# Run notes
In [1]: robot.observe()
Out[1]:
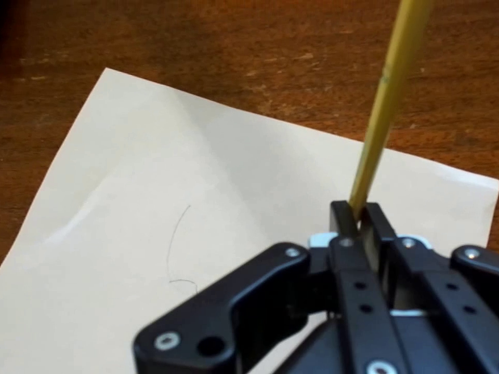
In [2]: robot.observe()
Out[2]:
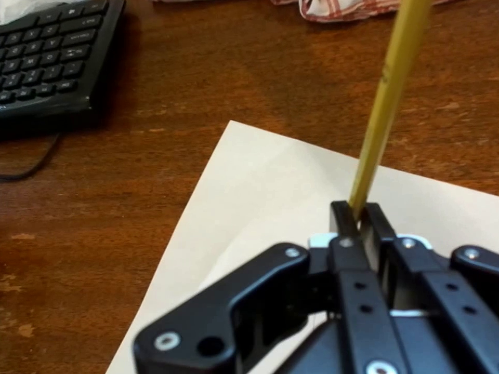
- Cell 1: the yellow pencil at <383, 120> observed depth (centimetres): 11.1
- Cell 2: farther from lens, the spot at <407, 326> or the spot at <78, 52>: spot at <78, 52>
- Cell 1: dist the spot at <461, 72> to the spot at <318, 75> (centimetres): 9.5
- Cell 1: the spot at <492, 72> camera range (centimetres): 23.7
